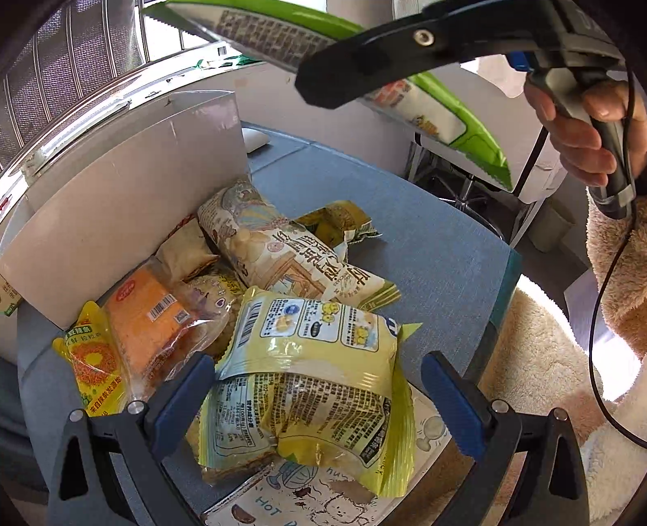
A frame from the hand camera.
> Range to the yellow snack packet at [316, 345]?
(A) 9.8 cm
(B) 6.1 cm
A
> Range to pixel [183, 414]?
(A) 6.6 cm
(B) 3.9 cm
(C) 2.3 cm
A
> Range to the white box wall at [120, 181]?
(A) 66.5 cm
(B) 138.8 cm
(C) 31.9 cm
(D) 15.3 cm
D
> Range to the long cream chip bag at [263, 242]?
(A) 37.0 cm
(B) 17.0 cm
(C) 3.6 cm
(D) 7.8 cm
B
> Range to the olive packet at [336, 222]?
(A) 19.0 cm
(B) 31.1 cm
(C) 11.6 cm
A
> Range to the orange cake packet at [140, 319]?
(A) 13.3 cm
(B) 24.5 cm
A
